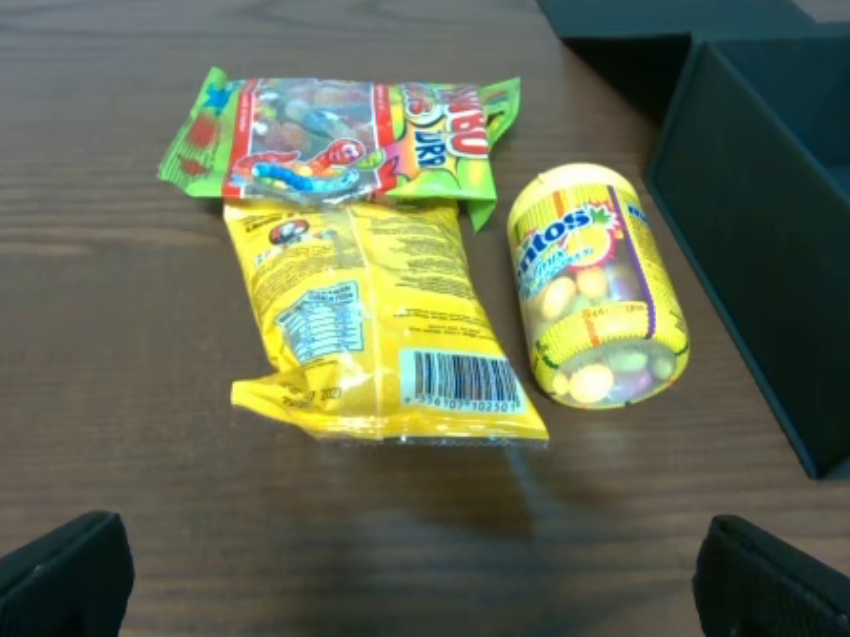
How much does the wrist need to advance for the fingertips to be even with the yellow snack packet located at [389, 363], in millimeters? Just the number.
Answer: 104
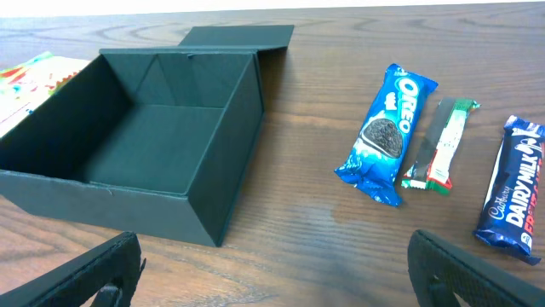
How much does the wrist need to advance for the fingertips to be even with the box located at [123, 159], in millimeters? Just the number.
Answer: 211
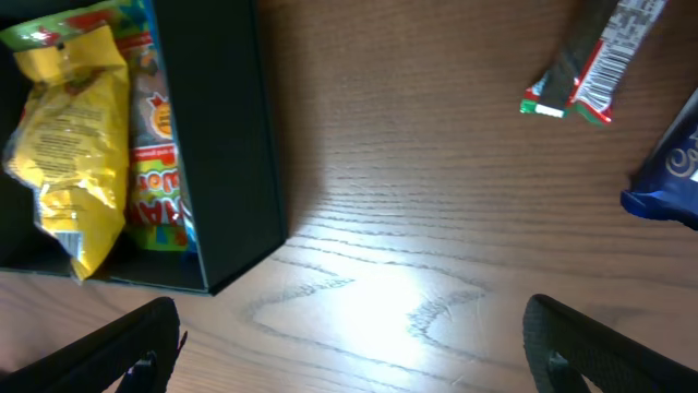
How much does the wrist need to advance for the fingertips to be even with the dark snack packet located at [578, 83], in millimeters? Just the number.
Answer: 88
